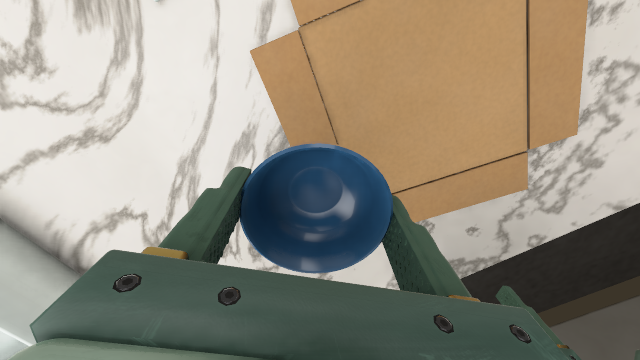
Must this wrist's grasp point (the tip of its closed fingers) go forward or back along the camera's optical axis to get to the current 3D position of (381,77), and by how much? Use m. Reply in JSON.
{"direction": "forward", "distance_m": 0.097}

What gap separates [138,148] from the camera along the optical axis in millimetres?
279

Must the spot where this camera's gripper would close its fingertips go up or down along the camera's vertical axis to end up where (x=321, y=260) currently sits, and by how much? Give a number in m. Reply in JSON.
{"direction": "down", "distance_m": 0.039}

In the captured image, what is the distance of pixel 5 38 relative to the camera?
232mm

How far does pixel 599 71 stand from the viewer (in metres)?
0.254

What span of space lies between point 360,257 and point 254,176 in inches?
2.96

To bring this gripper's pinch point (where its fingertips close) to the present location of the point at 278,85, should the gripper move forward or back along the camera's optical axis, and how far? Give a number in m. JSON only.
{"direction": "forward", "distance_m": 0.098}

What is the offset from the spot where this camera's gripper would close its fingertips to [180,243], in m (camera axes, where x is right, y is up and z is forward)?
(-0.043, -0.011, -0.071)

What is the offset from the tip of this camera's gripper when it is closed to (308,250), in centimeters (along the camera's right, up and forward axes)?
(-0.5, -3.5, 0.5)

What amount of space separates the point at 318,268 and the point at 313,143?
7.7 cm

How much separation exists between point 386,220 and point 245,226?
0.075 meters

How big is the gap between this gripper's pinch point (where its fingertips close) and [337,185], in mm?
15

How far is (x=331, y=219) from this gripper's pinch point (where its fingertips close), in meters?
0.023

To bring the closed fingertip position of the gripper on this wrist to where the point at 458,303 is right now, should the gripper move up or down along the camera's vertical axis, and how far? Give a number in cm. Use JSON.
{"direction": "down", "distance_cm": 2.4}

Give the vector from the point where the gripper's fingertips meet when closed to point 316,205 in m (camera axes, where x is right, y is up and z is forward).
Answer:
(0.000, -0.007, 0.010)

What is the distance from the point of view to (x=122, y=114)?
0.263m

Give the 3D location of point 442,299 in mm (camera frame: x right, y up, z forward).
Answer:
(33, -32, 67)

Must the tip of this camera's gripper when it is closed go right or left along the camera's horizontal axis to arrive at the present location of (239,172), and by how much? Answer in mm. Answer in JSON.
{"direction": "left", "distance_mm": 41}

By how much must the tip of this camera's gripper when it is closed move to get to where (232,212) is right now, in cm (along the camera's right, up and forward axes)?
(-3.7, -0.5, -4.0)

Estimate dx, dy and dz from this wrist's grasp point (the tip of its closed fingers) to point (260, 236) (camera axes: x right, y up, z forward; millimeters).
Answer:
(-31, -23, -10)
